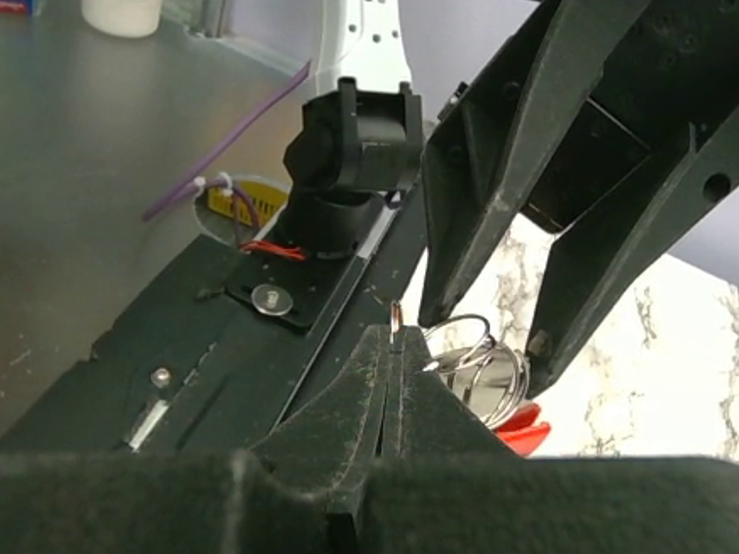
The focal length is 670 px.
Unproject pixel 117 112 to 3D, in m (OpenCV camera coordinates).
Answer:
(-0.226, -0.149, 0.612)

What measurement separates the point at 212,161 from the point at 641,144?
460 millimetres

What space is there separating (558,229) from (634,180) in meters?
0.040

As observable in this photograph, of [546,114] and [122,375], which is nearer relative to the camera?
[546,114]

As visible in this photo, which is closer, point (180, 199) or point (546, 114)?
point (546, 114)

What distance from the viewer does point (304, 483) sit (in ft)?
0.227

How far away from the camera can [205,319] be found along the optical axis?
1.539 feet

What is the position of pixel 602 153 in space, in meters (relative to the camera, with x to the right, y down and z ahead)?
(0.078, -0.041, 0.215)

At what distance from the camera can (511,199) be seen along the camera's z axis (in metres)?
0.177

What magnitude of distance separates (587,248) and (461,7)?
1.829ft

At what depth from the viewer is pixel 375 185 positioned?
472mm

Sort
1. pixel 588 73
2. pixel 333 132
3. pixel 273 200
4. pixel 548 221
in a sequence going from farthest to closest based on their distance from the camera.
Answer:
pixel 273 200 → pixel 333 132 → pixel 548 221 → pixel 588 73

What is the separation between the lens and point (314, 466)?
0.076 metres

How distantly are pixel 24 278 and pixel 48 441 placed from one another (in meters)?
0.126

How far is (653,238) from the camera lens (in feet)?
0.604

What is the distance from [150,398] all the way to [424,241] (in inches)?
11.66

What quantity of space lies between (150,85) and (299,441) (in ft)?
2.105

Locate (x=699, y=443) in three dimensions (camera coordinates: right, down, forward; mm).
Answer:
(270, 136, 528)

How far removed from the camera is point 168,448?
1.295ft

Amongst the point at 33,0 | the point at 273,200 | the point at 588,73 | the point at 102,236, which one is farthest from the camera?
the point at 33,0

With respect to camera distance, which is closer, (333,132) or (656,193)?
(656,193)

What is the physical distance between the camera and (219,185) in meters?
0.577

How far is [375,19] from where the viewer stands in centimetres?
45.3
